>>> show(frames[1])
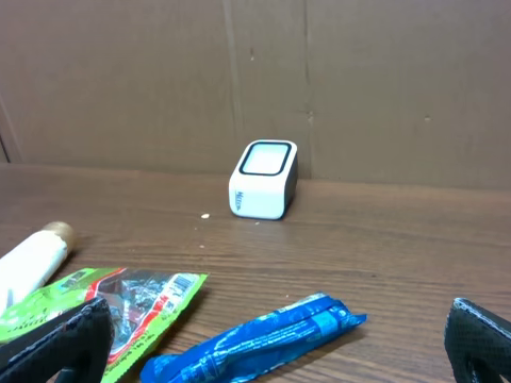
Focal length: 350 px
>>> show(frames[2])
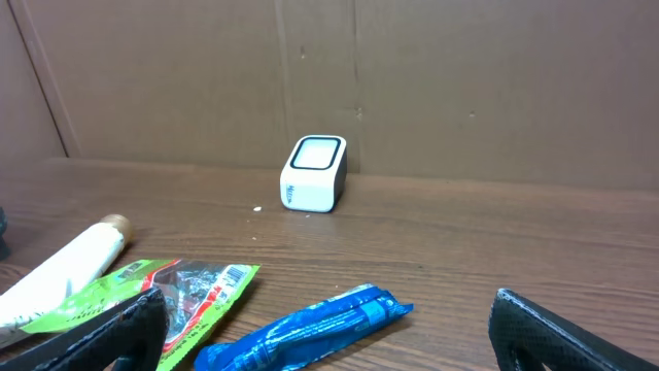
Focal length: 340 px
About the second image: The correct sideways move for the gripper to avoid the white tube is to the right.
